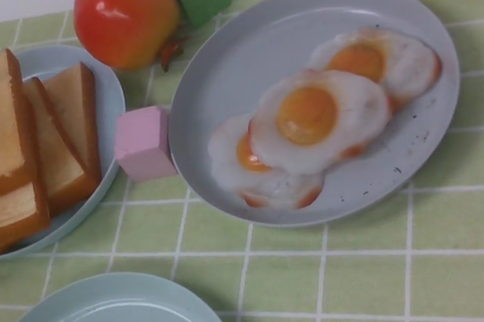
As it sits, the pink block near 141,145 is 0.035 metres tall.
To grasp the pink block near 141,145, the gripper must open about 0.036 metres.
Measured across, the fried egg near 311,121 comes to 0.086 metres.
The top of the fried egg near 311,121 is 0.024 metres above the table.
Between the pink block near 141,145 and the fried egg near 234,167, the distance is 0.062 metres.
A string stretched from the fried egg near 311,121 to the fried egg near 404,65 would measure 0.067 metres.
